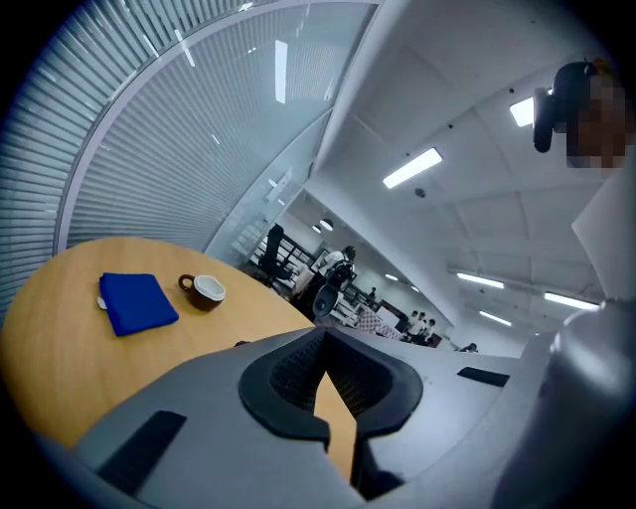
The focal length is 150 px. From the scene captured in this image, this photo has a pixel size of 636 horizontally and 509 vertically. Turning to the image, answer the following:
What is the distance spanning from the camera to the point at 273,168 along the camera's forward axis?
1327 millimetres

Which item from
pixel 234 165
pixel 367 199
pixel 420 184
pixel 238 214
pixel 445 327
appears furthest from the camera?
pixel 445 327

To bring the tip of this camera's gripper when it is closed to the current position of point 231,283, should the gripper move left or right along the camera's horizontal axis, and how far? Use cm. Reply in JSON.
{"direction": "left", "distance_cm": 40.3}

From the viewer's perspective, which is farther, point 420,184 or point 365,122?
point 420,184

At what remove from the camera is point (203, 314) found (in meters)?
0.34

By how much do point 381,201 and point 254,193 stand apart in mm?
3477

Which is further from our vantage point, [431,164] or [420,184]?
[420,184]

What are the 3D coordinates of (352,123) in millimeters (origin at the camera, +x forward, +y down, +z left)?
(2342, -2526, -597)

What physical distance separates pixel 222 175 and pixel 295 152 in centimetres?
102.2

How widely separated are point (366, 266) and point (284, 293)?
11.023 feet

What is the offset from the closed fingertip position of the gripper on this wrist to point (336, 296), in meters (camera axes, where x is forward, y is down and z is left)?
(2.029, 0.570, -0.211)

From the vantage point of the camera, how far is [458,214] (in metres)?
2.75

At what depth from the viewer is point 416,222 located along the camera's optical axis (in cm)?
393.1

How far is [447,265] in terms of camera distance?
15.056 feet

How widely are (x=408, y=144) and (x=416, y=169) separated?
1.01 meters

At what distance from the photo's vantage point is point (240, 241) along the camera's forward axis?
6.430 ft

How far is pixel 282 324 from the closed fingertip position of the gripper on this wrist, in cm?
57.2

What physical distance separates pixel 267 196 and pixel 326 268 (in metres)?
1.28

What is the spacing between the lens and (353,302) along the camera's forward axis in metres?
4.80

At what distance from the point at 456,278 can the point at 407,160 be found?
5068 mm

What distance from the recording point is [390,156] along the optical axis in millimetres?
2749

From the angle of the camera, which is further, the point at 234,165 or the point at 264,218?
the point at 264,218

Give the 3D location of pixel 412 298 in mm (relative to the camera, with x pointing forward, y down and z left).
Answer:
(5159, 1724, -3526)

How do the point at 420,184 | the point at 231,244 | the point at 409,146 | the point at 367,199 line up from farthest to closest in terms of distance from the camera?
the point at 367,199 → the point at 420,184 → the point at 409,146 → the point at 231,244

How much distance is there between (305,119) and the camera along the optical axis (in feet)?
3.49

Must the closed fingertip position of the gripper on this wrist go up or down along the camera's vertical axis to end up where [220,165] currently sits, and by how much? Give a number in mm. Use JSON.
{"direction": "up", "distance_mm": 553}

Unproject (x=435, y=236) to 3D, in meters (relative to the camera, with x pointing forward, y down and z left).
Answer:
(3.971, -0.556, -3.522)
